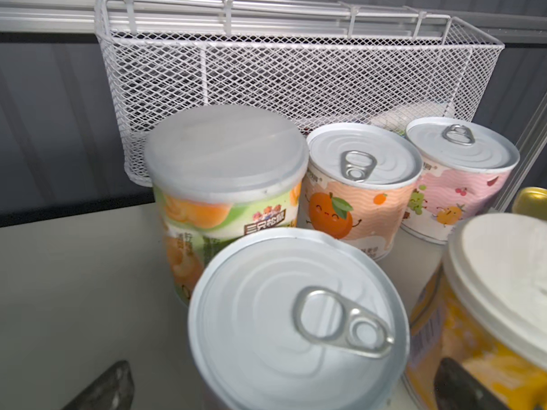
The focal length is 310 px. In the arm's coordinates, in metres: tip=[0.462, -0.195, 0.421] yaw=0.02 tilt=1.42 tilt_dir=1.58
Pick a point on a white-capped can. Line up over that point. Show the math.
White-capped can: at (298, 321)
Spot straight below the gripper: (279, 378)
Gap right in the image ≈ 0.005 m
Gap up in the image ≈ 0.014 m
Image right, in the arm's axes = (cos(yaw), sin(yaw)) = (cos(0.02), sin(0.02)) = (1.000, 0.020)
Image up, in the arm's axes = (-sin(yaw), cos(yaw)) = (-0.020, 1.000)
Move = gap right × image right + gap up × image up = 0.005 × (1.000, 0.020) + 0.014 × (-0.020, 1.000) = (0.005, 0.014) m
New position = tip + move = (0.462, -0.195) + (0.005, 0.014) = (0.467, -0.181) m
Length of the move = √(0.005² + 0.014²) = 0.015 m
Lined up before moving (within 0.02 m)? 0.015 < 0.02, so yes
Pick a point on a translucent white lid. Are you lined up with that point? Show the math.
Translucent white lid: at (223, 152)
Spot straight below the gripper: (279, 378)
Gap right in the image ≈ -0.027 m
Gap up in the image ≈ 0.072 m
Image right, in the arm's axes = (cos(yaw), sin(yaw)) = (cos(0.02), sin(0.02)) = (1.000, 0.020)
Image up, in the arm's axes = (-sin(yaw), cos(yaw)) = (-0.020, 1.000)
Move = gap right × image right + gap up × image up = -0.027 × (1.000, 0.020) + 0.072 × (-0.020, 1.000) = (-0.028, 0.071) m
New position = tip + move = (0.462, -0.195) + (-0.028, 0.071) = (0.434, -0.124) m
Length of the move = √((-0.028)² + 0.071²) = 0.076 m
Lined up (within 0.02 m)? 0.076 ≥ 0.02, so no
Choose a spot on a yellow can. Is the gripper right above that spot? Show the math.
Yellow can: at (530, 306)
Spot straight below the gripper: (279, 378)
Gap right in the image ≈ 0.078 m
Gap up in the image ≈ 0.011 m
Image right, in the arm's axes = (cos(yaw), sin(yaw)) = (cos(0.02), sin(0.02)) = (1.000, 0.020)
Image up, in the arm's axes = (-sin(yaw), cos(yaw)) = (-0.020, 1.000)
Move = gap right × image right + gap up × image up = 0.078 × (1.000, 0.020) + 0.011 × (-0.020, 1.000) = (0.078, 0.013) m
New position = tip + move = (0.462, -0.195) + (0.078, 0.013) = (0.540, -0.182) m
Length of the move = √(0.078² + 0.013²) = 0.079 m
Lined up (within 0.02 m)? 0.079 ≥ 0.02, so no
